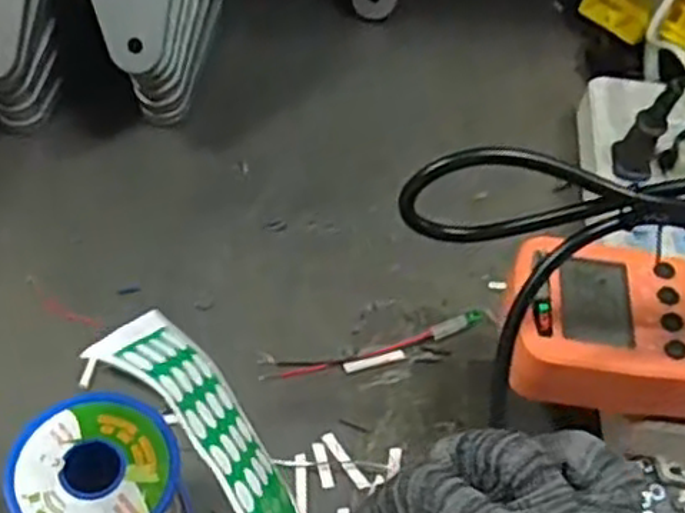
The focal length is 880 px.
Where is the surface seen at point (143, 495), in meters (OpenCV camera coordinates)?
(-0.075, 0.090, 0.319)

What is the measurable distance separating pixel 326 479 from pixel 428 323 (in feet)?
0.34

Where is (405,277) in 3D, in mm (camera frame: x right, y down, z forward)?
(32, 12, 470)

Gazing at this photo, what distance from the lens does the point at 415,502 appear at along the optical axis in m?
0.26

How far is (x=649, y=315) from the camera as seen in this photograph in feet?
1.20

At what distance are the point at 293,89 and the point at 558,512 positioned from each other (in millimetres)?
356

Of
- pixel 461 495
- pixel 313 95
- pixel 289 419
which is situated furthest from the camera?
pixel 313 95

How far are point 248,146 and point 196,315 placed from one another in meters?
0.12

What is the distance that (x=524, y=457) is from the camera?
25.6 cm

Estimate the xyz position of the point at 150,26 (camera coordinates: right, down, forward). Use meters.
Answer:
(-0.103, -0.122, 0.473)

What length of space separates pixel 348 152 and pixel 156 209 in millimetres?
117

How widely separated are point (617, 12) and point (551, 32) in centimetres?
4.1

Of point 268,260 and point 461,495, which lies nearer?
point 461,495

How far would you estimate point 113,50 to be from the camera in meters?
0.47

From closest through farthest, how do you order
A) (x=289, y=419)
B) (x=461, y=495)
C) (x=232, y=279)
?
(x=461, y=495) < (x=289, y=419) < (x=232, y=279)

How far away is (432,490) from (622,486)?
0.195ft

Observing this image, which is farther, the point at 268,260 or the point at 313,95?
the point at 313,95

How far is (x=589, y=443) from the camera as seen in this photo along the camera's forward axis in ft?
0.91

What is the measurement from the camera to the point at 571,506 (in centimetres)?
25.8

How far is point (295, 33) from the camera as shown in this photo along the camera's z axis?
0.58 m

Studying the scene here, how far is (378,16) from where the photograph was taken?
60.2 centimetres

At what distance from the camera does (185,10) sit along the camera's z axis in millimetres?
499

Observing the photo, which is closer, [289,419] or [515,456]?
[515,456]
